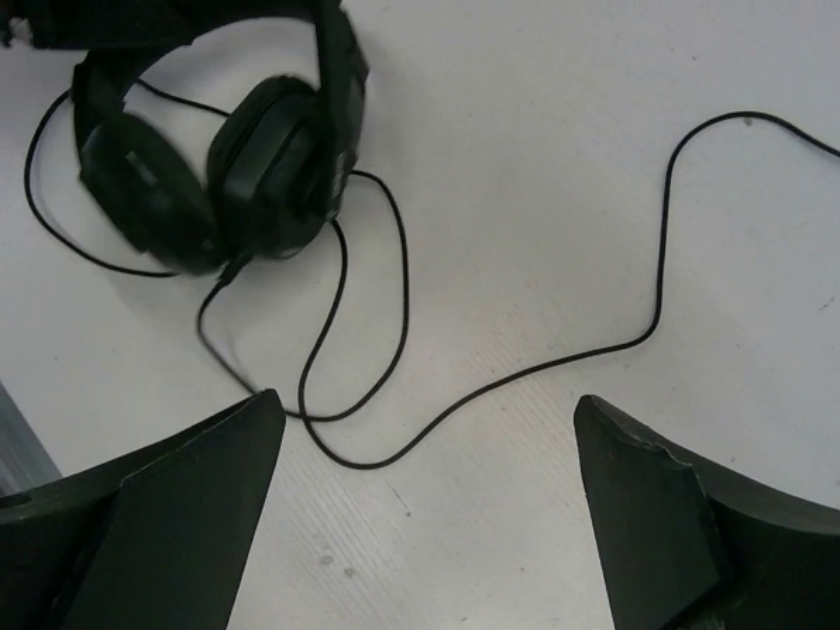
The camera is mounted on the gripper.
If you faced the camera, which of your ears, left or right, would be nearer to the padded headband? Answer: right
On which side should I place a label so it sits over the padded headband, left or right? Answer: left
To centre the dark earcup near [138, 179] in the next shot, should the wrist yaw right or left? Answer: left
